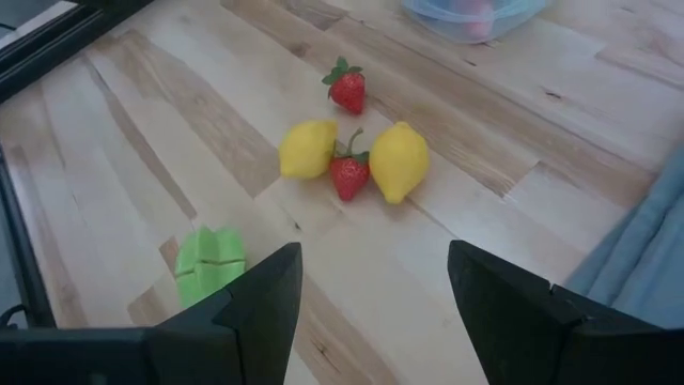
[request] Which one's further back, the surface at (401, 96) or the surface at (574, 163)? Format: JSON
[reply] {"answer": "surface at (401, 96)"}
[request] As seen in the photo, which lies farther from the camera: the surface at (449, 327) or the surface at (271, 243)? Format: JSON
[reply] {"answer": "surface at (271, 243)"}
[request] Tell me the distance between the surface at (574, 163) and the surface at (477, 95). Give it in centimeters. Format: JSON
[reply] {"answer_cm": 9.5}
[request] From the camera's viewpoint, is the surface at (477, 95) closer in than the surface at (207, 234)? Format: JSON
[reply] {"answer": false}
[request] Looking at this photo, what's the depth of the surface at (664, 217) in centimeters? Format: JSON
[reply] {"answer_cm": 21.3}
